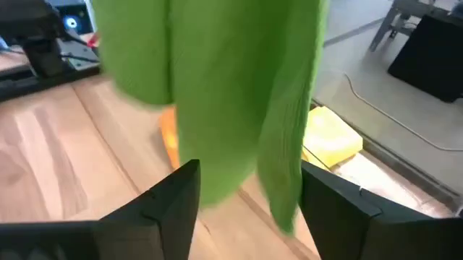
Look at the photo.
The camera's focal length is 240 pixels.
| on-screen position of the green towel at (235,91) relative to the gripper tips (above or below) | above |
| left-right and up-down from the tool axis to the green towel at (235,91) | left 0.8 cm, up 3.2 cm |
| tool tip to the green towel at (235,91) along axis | 2.5 cm |
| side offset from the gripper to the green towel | left 0.8 cm |
